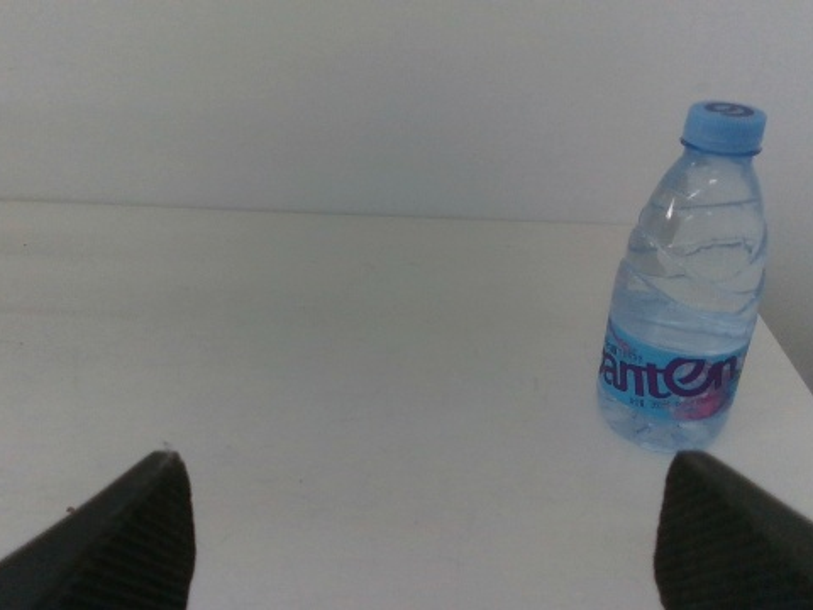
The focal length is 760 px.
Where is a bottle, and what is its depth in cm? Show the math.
Pixel: (688, 277)
Endpoints: (655, 450), (725, 103)
Size in the image = sqrt((725 - 655)**2 + (450 - 103)**2) = 354 px
Real size ~ 16.7 cm
Distance from the camera = focal length * real size / size in the image = 760 * 16.7 / 354 = 35.9 cm
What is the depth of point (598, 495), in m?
0.353
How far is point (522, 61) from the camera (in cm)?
57.7
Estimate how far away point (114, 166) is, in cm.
63.4
